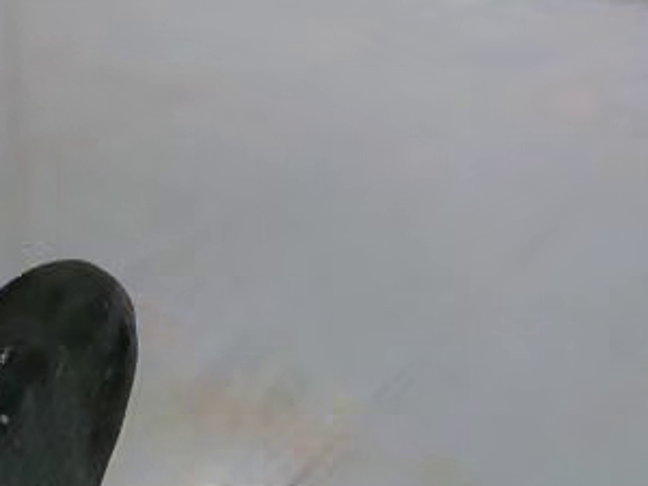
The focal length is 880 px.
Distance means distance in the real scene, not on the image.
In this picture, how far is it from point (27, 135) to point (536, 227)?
0.250 metres

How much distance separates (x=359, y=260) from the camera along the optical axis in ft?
1.184

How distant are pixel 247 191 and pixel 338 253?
64 mm

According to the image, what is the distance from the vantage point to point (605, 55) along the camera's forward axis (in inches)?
31.22

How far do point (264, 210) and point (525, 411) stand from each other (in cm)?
15.5

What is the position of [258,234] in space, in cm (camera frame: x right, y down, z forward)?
(-2.8, -0.4, 37.0)

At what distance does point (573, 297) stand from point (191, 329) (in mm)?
159

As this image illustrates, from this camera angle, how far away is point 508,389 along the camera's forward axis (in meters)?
0.296

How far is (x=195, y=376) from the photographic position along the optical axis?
278 millimetres

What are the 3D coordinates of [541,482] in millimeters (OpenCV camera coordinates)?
(65, 71, 258)

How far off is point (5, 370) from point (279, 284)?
0.865ft

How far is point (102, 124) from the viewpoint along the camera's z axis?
1.477 feet

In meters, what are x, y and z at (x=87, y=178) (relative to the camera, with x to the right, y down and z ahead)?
(-0.106, -0.029, 0.393)

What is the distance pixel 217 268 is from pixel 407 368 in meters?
0.087

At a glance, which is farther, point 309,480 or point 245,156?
point 245,156

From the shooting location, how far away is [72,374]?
3.21 inches

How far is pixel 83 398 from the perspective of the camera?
0.279 ft

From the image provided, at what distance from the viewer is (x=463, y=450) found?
266 mm

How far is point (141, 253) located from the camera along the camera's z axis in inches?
13.46
